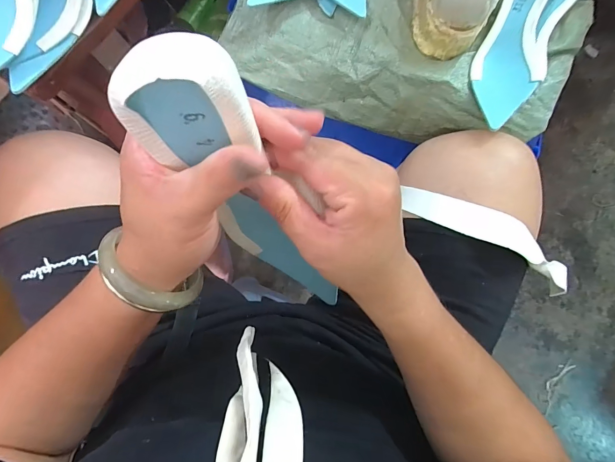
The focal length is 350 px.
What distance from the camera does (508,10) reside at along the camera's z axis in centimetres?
46.2

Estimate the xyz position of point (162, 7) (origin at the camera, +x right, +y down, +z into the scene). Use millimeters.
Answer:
(-312, -480, 718)

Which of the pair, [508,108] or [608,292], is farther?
[608,292]

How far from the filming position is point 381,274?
0.669ft

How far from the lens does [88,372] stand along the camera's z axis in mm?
236

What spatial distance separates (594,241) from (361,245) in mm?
1000

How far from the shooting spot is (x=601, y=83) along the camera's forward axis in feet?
3.08

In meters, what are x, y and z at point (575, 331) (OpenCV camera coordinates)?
(0.643, 0.240, 0.881)

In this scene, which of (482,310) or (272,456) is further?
(482,310)

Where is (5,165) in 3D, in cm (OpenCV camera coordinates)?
(-33.5, -7.3, 37.0)

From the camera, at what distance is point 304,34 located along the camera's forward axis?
0.47m

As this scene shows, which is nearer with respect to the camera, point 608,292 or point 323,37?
point 323,37

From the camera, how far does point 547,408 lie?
0.85m

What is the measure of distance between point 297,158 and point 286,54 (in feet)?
1.15

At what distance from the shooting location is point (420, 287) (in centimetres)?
23.7

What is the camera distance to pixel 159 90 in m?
0.13

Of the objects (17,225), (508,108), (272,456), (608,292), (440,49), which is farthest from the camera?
(608,292)

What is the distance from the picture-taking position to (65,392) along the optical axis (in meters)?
0.23

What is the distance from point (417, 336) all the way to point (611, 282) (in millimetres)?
924

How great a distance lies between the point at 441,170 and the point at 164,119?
0.35m

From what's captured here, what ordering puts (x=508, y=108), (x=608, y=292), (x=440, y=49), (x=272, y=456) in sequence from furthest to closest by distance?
(x=608, y=292), (x=440, y=49), (x=508, y=108), (x=272, y=456)

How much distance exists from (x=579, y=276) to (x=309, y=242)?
3.168ft
